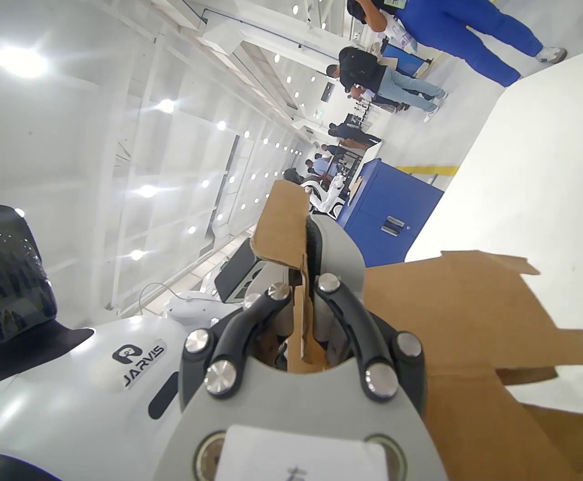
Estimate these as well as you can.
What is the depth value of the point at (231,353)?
Somewhere near 6.4 centimeters.
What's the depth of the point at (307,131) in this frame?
648.5 centimeters from the camera.
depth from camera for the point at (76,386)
The camera is 23.3 centimeters from the point at (76,386).
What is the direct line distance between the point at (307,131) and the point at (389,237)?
Around 597.4 centimeters, point to point.
